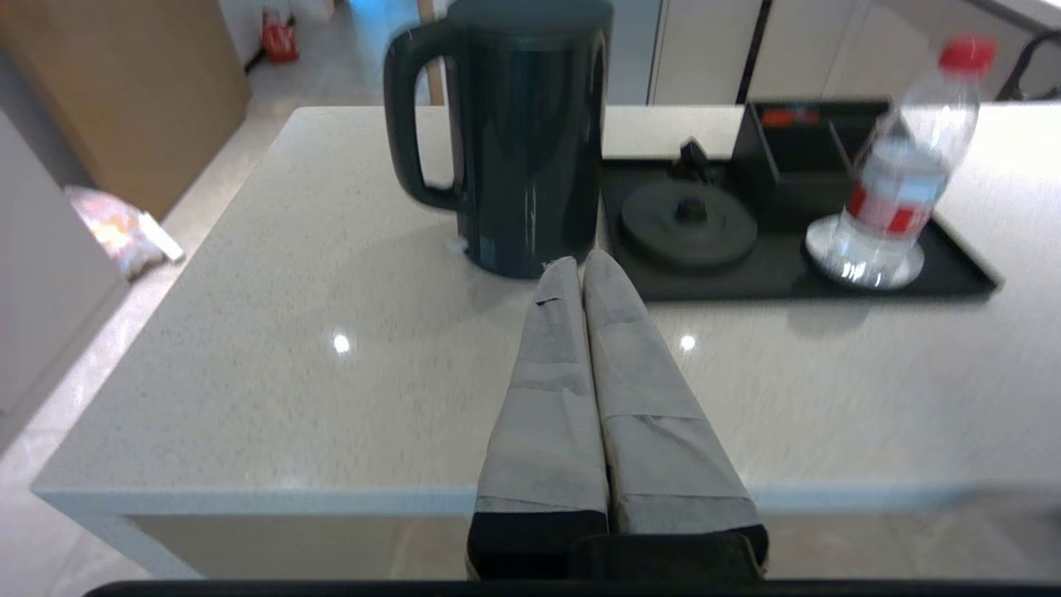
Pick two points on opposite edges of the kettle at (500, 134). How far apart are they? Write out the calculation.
Physical size ≈ 18.0 cm
Edge pixels: (386, 125), (601, 142)
Size in pixels = √((601 − 386)² + (142 − 125)²) = 216 px
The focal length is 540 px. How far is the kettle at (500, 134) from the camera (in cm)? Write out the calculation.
Depth = focal length × physical size ÷ size in pixels = 540 × 18.0 ÷ 216 = 45.0 cm
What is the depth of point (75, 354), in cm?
149.3
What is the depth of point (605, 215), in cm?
59.1
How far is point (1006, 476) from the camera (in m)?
0.380
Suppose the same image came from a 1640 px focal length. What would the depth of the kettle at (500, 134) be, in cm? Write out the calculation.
Depth = focal length × physical size ÷ size in pixels = 1640 × 18.0 ÷ 216 = 136.7 cm
